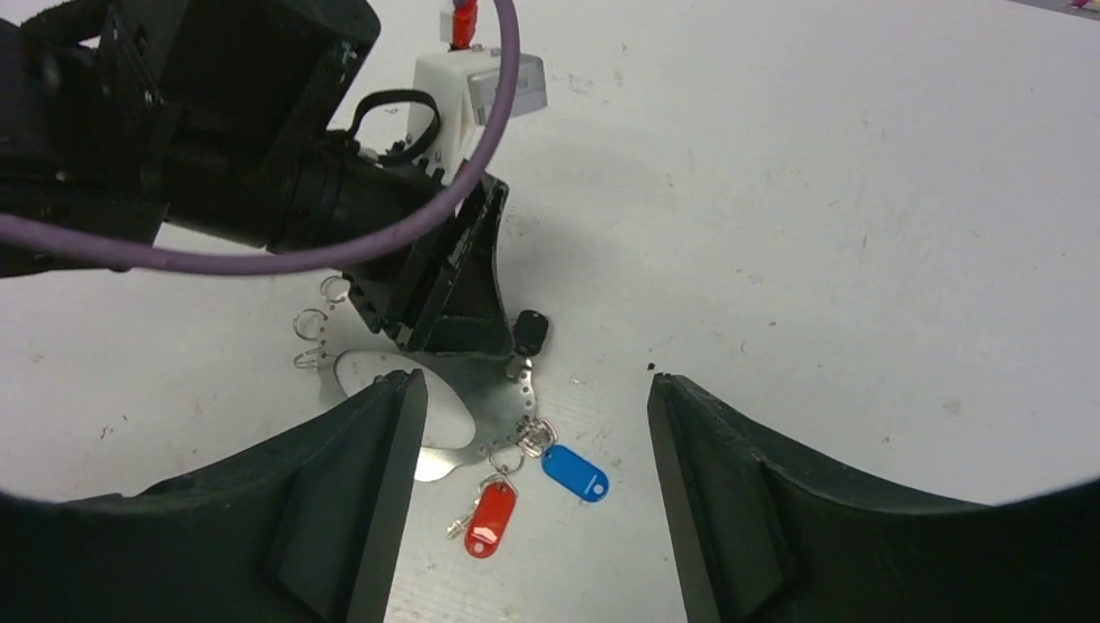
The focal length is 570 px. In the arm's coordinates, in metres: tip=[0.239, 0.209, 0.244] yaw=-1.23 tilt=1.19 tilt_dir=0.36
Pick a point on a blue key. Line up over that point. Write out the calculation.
Blue key: at (567, 467)
Spot straight below the gripper: (551, 450)
Gap right in the picture ≈ 0.011 m
Gap up in the picture ≈ -0.012 m
Picture right, in the arm's axes = (cos(yaw), sin(yaw)) = (cos(-1.23), sin(-1.23)) = (0.334, -0.942)
Picture up, in the arm's axes = (-sin(yaw), cos(yaw)) = (0.942, 0.334)
Move = gap right · picture right + gap up · picture up = 0.011 · (0.334, -0.942) + (-0.012) · (0.942, 0.334) = (-0.008, -0.014) m
New position = tip + move = (0.239, 0.209) + (-0.008, -0.014) = (0.231, 0.195) m
Distance to move = √((-0.008)² + (-0.014)²) = 0.016 m
Lined up to begin with (within 0.02 m)? 0.016 < 0.02, so yes
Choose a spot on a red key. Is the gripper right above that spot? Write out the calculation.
Red key: at (498, 496)
Spot straight below the gripper: (551, 450)
Gap right in the picture ≈ -0.035 m
Gap up in the picture ≈ -0.030 m
Picture right, in the arm's axes = (cos(yaw), sin(yaw)) = (cos(-1.23), sin(-1.23)) = (0.334, -0.942)
Picture up, in the arm's axes = (-sin(yaw), cos(yaw)) = (0.942, 0.334)
Move = gap right · picture right + gap up · picture up = -0.035 · (0.334, -0.942) + (-0.030) · (0.942, 0.334) = (-0.040, 0.023) m
New position = tip + move = (0.239, 0.209) + (-0.040, 0.023) = (0.199, 0.232) m
Distance to move = √((-0.040)² + 0.023²) = 0.046 m
Lined up (within 0.02 m)? 0.046 ≥ 0.02, so no
